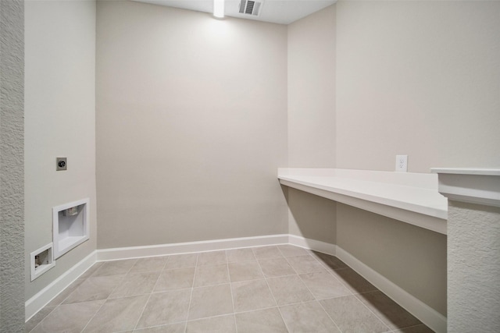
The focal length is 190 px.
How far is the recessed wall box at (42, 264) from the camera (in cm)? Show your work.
Edges: (51, 242), (30, 280)
True size ≈ 30.2 cm
Size in pixels = sqrt((51 - 30)^2 + (280 - 242)^2) = 43 px
Depth = focal length * true size / size in pixels = 190 * 30.2 / 43 = 133.4 cm
